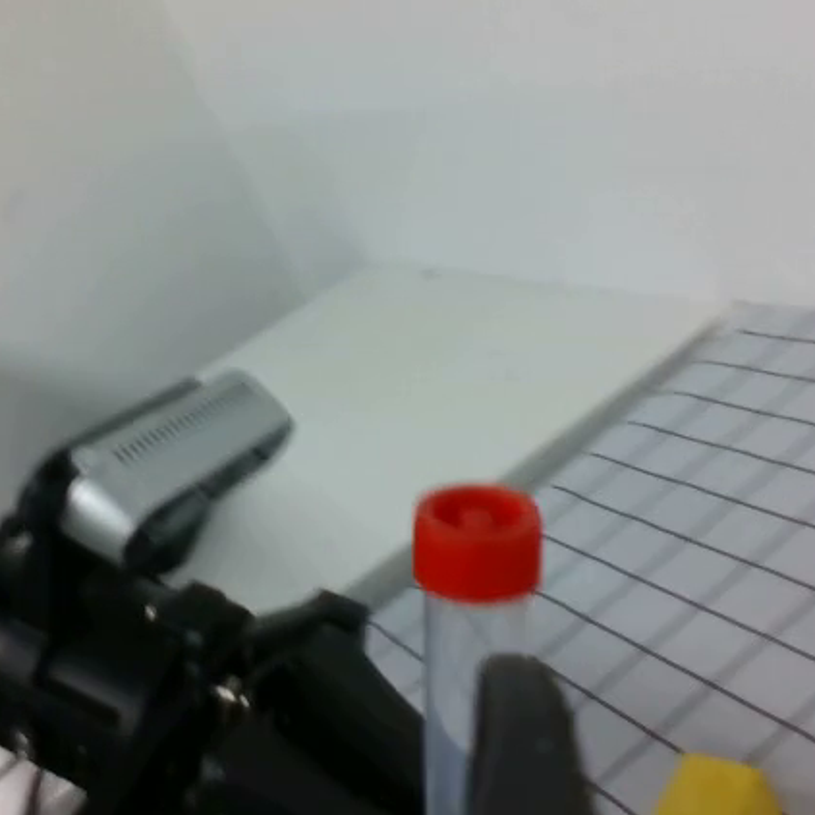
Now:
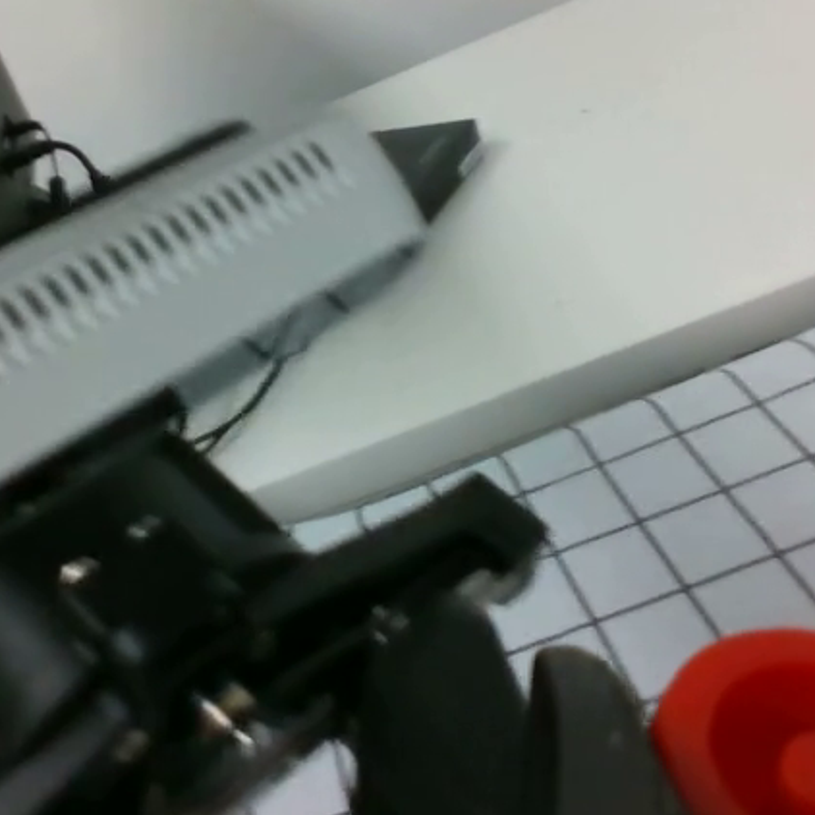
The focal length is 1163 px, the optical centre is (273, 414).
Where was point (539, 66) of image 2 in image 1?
[263, 376]
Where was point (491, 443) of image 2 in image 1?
hidden
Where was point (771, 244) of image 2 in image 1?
[466, 459]
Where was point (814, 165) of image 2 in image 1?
[480, 401]
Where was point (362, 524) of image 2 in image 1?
hidden
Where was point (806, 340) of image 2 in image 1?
hidden
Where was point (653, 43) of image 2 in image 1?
[344, 343]
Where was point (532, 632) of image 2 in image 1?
hidden
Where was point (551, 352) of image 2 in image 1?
[332, 572]
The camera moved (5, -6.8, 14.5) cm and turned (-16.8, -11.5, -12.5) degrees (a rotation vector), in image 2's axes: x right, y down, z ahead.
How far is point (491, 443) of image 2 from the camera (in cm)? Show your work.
Same point in image 1: hidden, so can't triangulate
Depth by eye ≈ 66.3 cm
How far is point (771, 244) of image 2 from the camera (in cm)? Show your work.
Same point in image 1: (466, 459)
Lens distortion: small
Corrected for the turn = (466, 459) rotated by (16.8, 11.5, 12.5) degrees = (750, 178)
Parallax in y = 178 - 244 = -66 px
Pixels from centre = 178 - 414 = -236 px
Depth = (focal length * move down - pixels from centre * move ahead) / parallax = (1163 * (-6.8) - (-236) * 14.5) / (-66) = (-7908.4 - (-3422)) / (-66) = -4486.4 / (-66) = 68.0 cm
